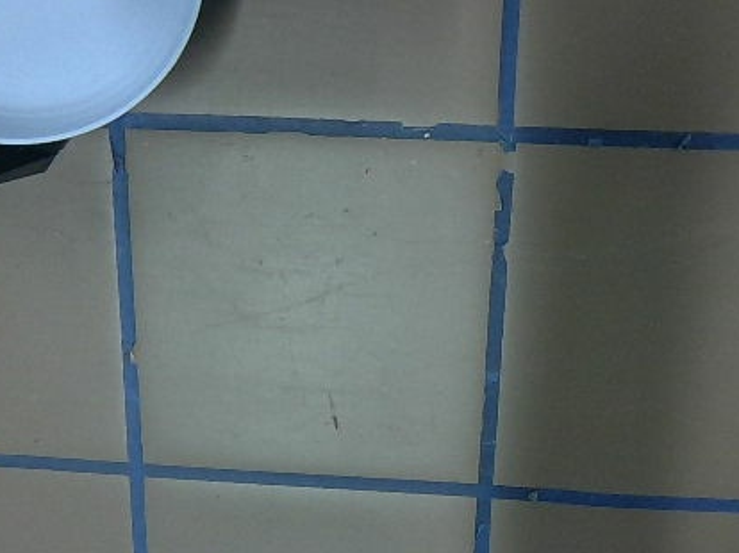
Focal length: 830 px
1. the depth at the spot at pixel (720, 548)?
54.5cm
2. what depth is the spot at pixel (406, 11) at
48.0cm
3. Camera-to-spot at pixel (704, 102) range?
47.2cm
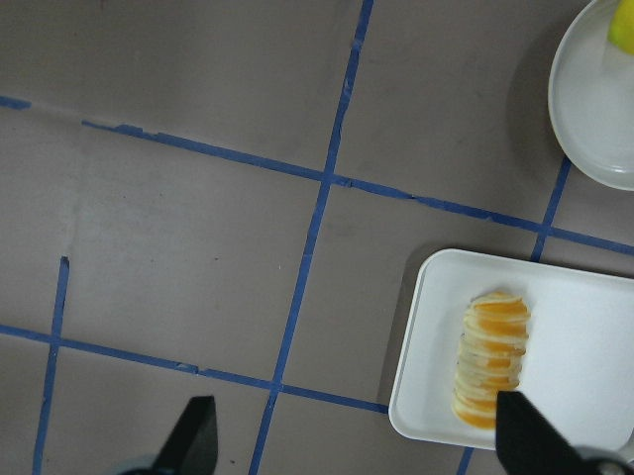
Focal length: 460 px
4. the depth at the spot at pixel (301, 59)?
44.6cm
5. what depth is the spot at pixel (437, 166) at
46.8cm
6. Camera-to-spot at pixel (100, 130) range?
45.2cm
